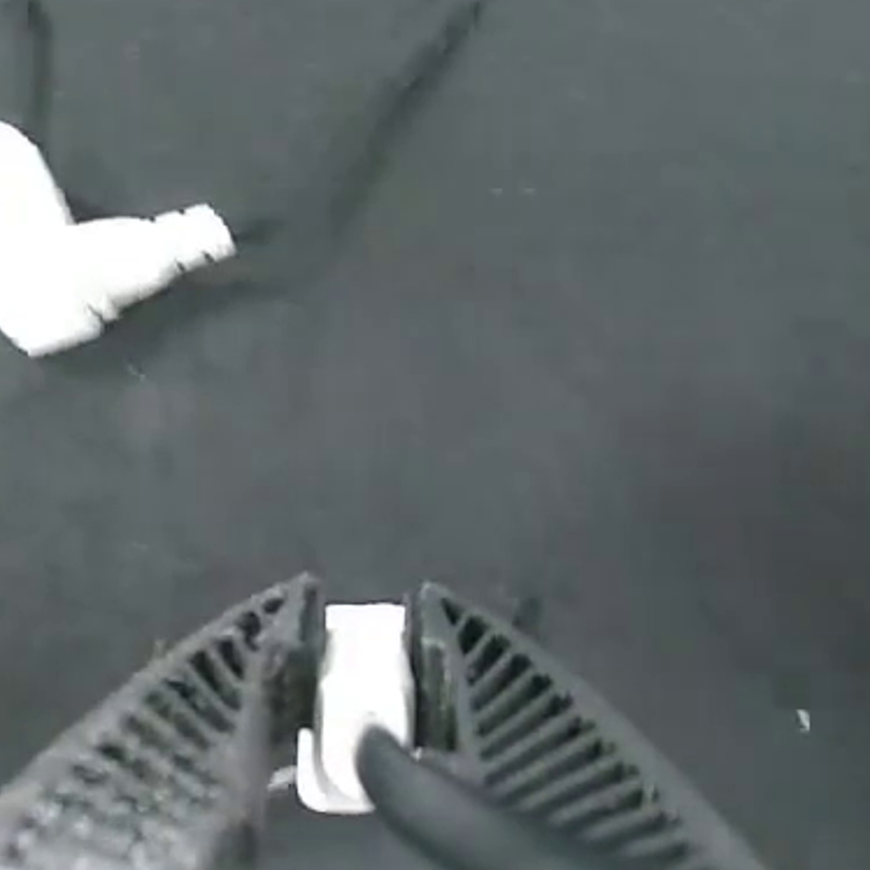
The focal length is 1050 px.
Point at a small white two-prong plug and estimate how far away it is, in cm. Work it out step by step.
Pixel: (357, 708)
Opposite edges: (315, 708), (412, 708)
Span in pixels = 412 - 315 = 97 px
Actual span: about 1.1 cm
Depth = focal length * actual span / span in pixels = 1050 * 1.1 / 97 = 11.9 cm
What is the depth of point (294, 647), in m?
0.115
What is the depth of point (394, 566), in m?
0.244
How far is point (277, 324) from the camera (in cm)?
26.5
